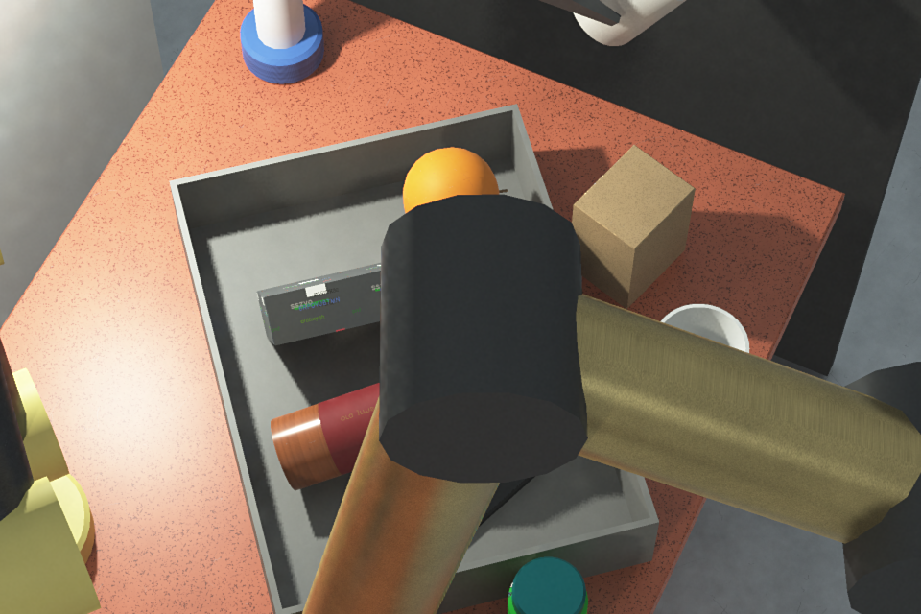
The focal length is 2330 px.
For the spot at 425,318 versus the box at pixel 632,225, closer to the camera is the spot at 425,318.
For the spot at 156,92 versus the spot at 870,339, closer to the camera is the spot at 156,92.
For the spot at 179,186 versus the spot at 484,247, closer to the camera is the spot at 484,247.
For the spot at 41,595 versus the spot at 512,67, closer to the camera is the spot at 41,595.
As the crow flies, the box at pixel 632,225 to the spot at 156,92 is 0.46 meters.
